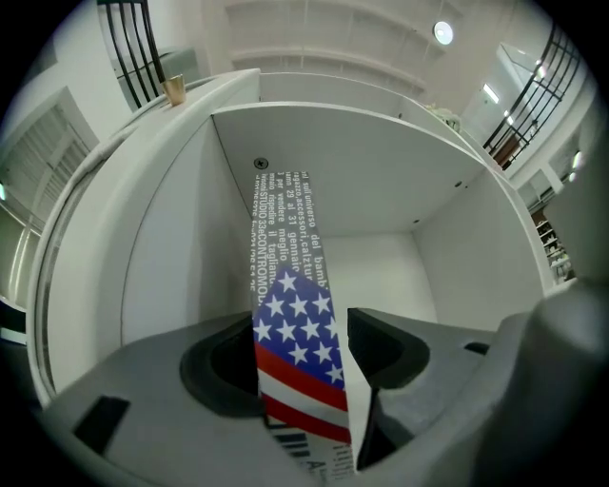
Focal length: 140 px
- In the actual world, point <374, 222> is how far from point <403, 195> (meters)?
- 0.082 meters
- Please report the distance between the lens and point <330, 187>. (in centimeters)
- 17.6 centimeters
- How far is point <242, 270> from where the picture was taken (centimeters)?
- 15.8 centimeters
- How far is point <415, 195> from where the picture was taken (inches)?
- 7.8 inches
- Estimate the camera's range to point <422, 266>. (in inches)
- 11.7 inches
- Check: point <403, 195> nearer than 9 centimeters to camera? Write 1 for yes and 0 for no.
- 0
